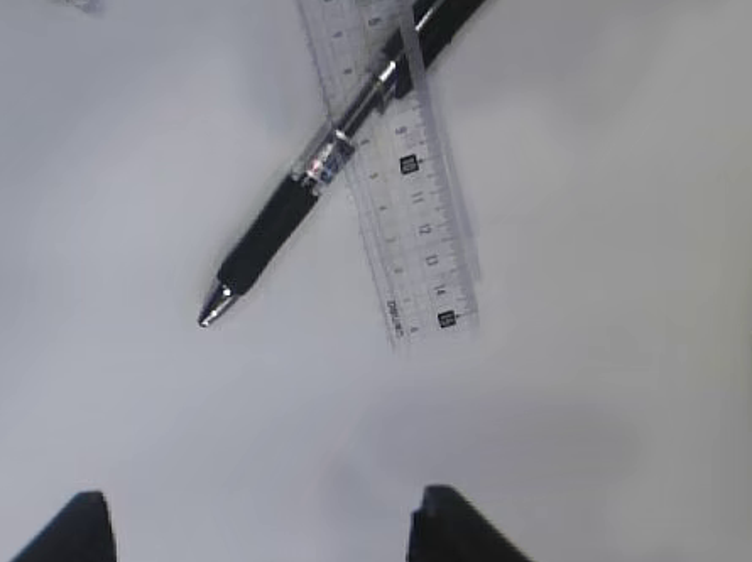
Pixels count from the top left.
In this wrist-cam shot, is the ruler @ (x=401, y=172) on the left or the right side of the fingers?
Right
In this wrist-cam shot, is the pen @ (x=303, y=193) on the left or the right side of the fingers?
Right
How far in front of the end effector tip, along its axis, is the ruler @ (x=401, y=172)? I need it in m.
About 0.143 metres
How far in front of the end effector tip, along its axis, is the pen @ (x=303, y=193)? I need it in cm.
About 14.2 centimetres
